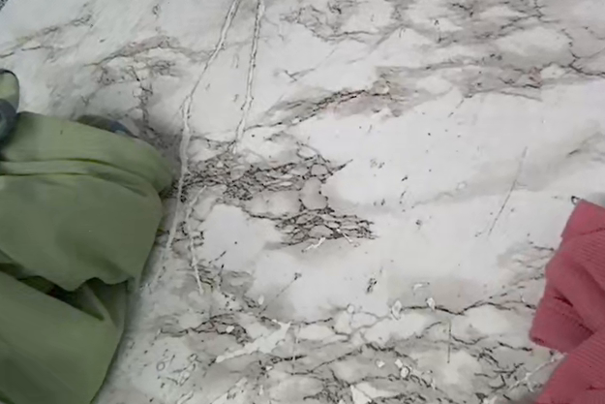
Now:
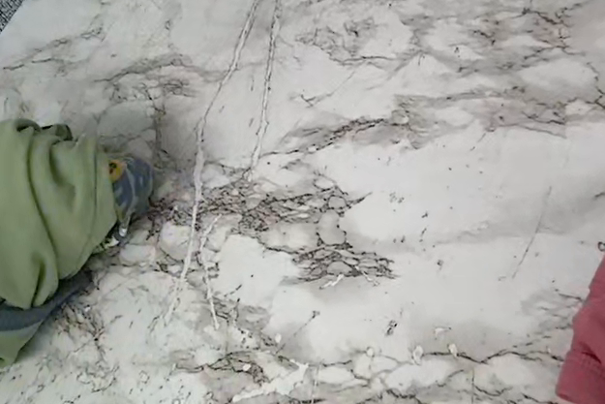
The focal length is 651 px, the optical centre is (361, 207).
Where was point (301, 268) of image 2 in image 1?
[284, 233]
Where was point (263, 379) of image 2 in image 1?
[246, 339]
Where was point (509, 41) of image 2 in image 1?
[487, 12]
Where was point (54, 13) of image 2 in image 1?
[44, 2]
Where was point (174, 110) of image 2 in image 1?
[161, 90]
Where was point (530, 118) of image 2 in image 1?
[507, 83]
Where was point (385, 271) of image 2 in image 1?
[366, 232]
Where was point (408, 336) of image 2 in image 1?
[388, 292]
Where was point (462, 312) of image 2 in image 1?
[439, 267]
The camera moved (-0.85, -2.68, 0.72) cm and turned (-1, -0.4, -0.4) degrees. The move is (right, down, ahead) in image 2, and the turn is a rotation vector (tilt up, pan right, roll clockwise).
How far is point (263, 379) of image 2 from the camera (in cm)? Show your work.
Match in image 1: (246, 339)
Lens distortion: small, but non-square pixels can throw off triangulation
Depth ≈ 36.4 cm
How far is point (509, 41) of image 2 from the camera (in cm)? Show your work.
Match in image 1: (487, 12)
Lens distortion: small, but non-square pixels can throw off triangulation
Depth ≈ 41.3 cm
